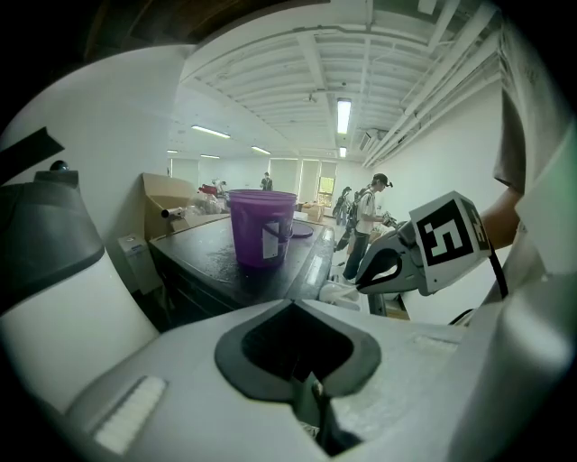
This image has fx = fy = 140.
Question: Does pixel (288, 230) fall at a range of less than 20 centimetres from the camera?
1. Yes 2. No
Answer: 2

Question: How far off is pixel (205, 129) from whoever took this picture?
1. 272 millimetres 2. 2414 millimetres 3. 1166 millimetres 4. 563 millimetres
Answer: 2

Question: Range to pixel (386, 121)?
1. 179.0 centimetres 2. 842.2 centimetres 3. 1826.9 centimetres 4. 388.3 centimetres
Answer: 1

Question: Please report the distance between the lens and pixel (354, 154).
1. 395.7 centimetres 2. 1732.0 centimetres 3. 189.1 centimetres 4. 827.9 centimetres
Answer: 1

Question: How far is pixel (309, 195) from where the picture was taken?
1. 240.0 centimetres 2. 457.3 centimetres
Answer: 2

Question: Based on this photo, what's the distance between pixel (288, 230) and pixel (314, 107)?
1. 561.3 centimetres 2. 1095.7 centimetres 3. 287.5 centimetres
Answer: 3

